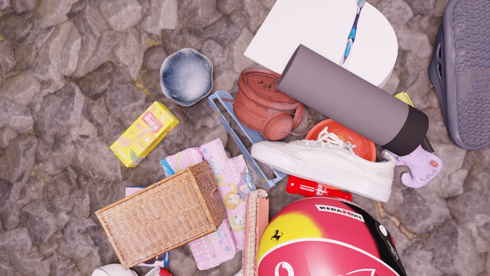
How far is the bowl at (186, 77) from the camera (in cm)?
69.2
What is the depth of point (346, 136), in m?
0.63
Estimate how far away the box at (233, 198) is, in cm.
68.5
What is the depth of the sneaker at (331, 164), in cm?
59.3
